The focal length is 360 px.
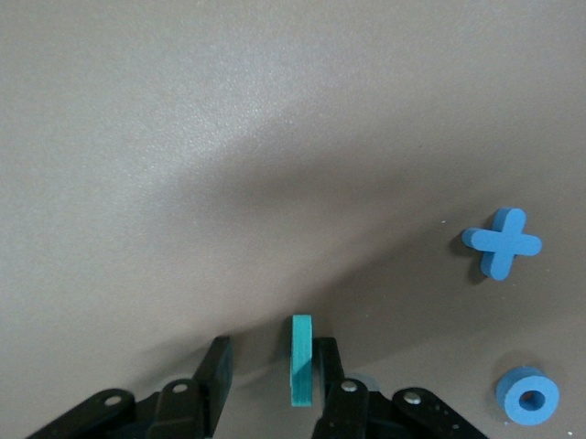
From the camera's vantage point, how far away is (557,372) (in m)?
0.162

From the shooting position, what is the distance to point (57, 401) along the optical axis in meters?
0.159

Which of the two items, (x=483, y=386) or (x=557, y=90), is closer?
(x=557, y=90)

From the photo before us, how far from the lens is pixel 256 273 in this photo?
150 mm

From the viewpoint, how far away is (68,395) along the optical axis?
15.8cm

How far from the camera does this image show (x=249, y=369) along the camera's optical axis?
158 millimetres

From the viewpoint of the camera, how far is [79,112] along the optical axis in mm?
137

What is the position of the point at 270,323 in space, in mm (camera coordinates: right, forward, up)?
(-11, 154, -43)

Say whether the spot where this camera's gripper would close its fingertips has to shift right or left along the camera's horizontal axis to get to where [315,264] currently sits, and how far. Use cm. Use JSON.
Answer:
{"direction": "right", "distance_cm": 1.9}

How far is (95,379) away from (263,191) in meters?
0.113

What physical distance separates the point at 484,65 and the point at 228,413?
0.184 m

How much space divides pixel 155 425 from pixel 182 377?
72 millimetres

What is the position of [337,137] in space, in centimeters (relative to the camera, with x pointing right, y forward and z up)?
(1.7, 14.1, 3.4)

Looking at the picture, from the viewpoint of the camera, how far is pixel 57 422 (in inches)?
3.84

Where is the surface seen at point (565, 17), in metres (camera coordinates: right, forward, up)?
(0.104, 0.136, 0.079)

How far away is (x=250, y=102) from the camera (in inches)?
5.43

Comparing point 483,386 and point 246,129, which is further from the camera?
point 483,386

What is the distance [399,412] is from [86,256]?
0.133 metres

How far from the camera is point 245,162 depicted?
0.466 ft

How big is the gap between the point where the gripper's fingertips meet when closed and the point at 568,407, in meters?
0.140

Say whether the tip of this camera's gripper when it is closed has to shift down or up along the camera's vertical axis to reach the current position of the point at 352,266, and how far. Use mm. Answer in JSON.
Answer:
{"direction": "up", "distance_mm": 44}

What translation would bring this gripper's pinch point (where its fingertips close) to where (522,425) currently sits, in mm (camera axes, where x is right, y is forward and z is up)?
(118, 2, -34)

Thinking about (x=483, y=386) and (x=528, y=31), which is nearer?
(x=528, y=31)

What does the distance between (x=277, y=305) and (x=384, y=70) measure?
0.344 ft

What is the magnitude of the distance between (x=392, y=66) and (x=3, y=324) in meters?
0.195
